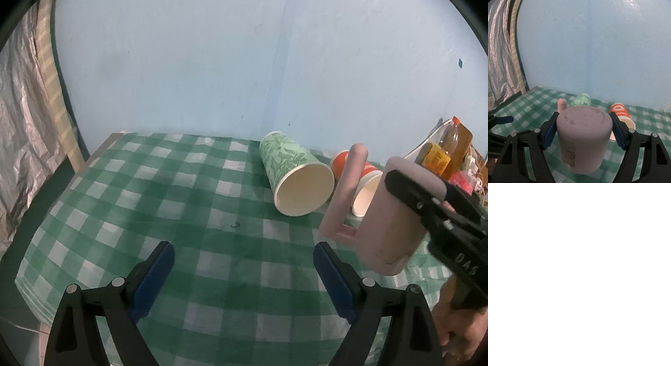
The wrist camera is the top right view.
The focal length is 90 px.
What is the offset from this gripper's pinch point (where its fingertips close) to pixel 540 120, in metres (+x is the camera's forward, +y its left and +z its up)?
(0.157, 0.153, -0.071)

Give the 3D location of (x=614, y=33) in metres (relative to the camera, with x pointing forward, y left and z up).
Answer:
(0.250, -0.124, 0.214)

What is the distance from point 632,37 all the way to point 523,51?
64.4 cm

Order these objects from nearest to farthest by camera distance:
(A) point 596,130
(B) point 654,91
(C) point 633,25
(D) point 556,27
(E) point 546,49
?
(A) point 596,130
(C) point 633,25
(B) point 654,91
(D) point 556,27
(E) point 546,49

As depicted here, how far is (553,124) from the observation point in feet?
0.293

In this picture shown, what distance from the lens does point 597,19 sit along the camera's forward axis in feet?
0.801

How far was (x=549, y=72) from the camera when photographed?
45.5 centimetres

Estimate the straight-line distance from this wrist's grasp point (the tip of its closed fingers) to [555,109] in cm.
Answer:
24.2

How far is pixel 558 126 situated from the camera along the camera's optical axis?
84 mm

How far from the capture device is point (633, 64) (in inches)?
10.79

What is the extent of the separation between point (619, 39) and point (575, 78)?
10.25 inches

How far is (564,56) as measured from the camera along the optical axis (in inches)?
14.87

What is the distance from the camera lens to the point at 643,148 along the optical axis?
0.163 meters

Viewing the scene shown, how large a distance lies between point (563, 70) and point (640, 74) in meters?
0.344

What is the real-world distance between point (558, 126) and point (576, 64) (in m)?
0.328

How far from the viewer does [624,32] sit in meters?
0.232

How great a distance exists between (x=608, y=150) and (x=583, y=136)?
7.20 inches

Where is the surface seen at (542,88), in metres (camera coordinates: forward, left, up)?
(0.509, 0.231, 0.022)

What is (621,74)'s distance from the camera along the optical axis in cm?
31.4

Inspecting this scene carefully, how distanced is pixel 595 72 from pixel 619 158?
321 mm

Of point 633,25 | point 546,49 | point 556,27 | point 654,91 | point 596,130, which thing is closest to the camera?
point 596,130

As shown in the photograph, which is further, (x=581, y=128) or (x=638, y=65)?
(x=638, y=65)

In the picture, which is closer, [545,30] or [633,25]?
[633,25]

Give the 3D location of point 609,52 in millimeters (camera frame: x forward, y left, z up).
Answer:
(294, -113, 149)

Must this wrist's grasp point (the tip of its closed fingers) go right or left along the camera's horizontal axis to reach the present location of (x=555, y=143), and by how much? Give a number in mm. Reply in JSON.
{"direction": "left", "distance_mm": 80}

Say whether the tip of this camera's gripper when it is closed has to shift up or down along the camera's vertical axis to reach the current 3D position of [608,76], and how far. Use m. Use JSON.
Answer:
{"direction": "up", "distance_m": 0.097}
